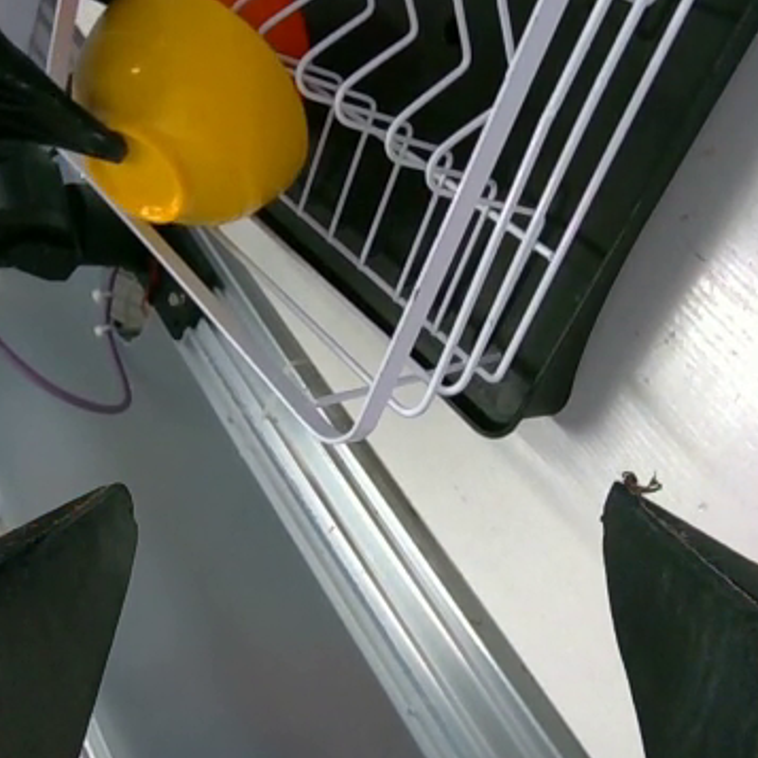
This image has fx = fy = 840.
[request] Seen through the back of a slide of this image, which side holds the yellow bowl seen at (177, 73), left or right?
[reply] Right
[request] Which way should the camera pan to bring the yellow bowl seen at (177, 73) to the middle of the frame: left or right?
[reply] Left
